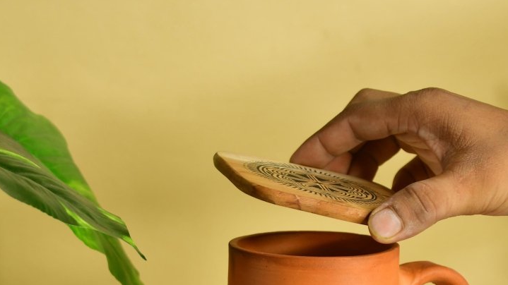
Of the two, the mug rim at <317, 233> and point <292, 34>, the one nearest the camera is the mug rim at <317, 233>.
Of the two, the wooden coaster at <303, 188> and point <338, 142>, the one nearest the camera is the wooden coaster at <303, 188>.
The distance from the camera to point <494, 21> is 104.5 cm.
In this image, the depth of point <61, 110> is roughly 93.9 cm.
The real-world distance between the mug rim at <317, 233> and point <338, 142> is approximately 13.6 cm.
